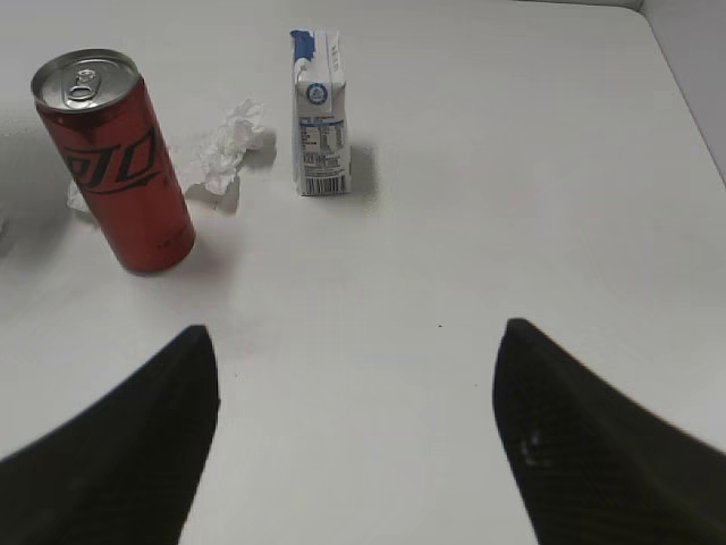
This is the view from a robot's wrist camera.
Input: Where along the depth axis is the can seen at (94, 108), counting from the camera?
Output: 28 centimeters
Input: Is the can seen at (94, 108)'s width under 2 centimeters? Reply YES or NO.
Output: NO
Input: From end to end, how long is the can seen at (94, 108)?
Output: 14 centimeters
